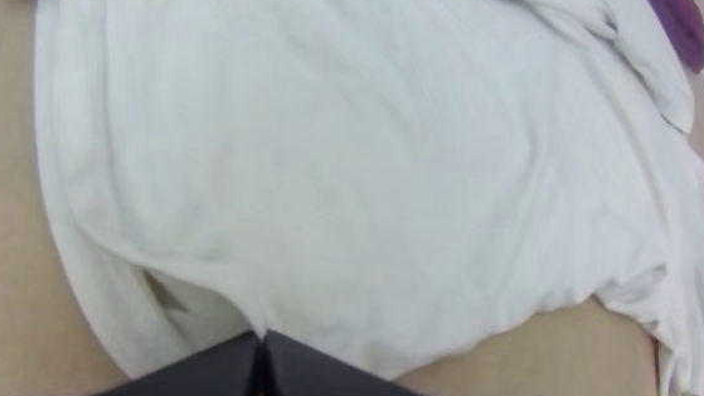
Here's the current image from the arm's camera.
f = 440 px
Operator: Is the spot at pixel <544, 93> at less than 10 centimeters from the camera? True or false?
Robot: False
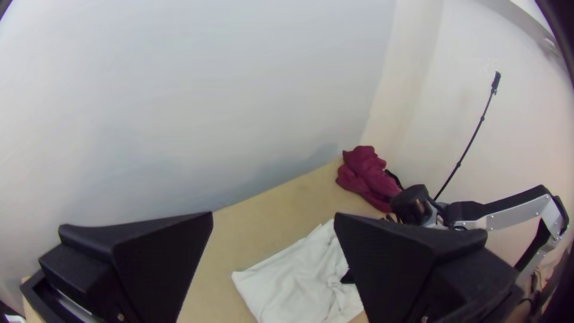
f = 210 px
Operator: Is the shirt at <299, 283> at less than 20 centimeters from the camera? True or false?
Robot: False
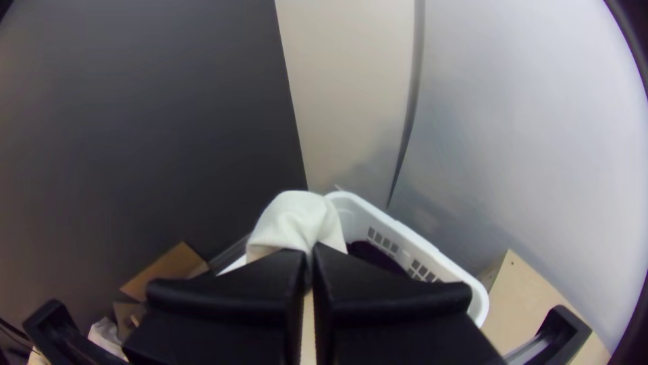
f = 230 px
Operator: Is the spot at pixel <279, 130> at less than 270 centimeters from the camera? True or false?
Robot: True
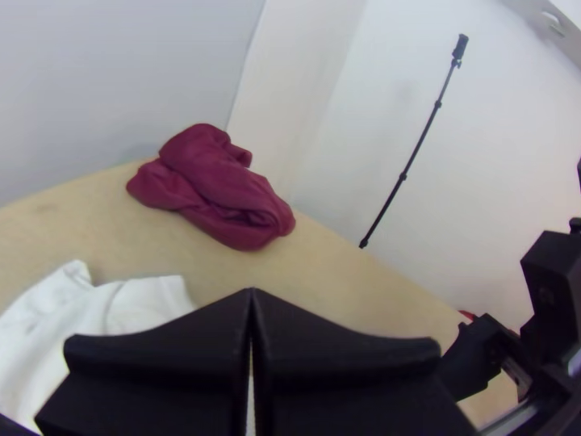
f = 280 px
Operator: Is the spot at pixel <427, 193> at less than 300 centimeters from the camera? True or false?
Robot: True
